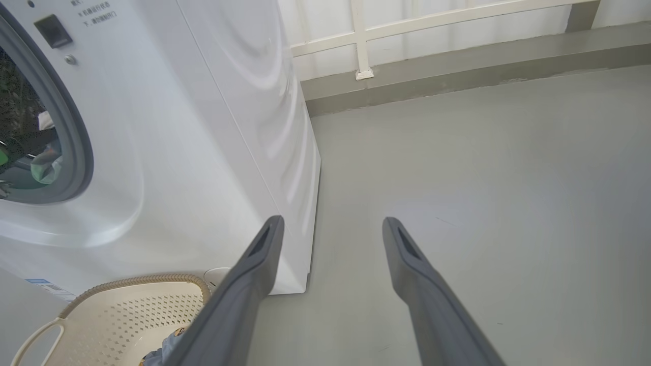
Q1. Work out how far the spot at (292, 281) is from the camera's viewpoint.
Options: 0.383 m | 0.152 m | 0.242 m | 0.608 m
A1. 0.383 m

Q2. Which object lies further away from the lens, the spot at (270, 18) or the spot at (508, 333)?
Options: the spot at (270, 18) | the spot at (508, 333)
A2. the spot at (270, 18)

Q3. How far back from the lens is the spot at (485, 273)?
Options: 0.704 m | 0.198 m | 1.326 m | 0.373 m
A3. 0.373 m

